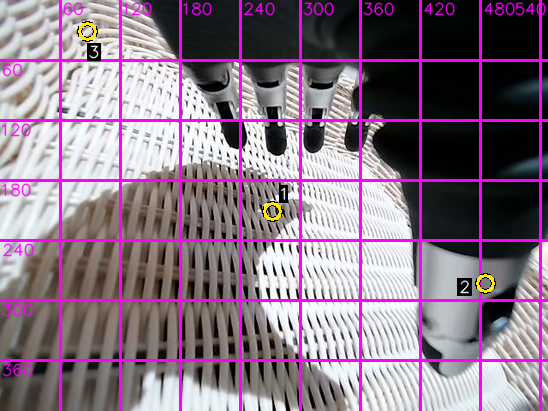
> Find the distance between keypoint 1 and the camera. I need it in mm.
About 168 mm
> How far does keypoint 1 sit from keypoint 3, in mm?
About 153 mm
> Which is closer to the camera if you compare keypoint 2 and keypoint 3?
Keypoint 2
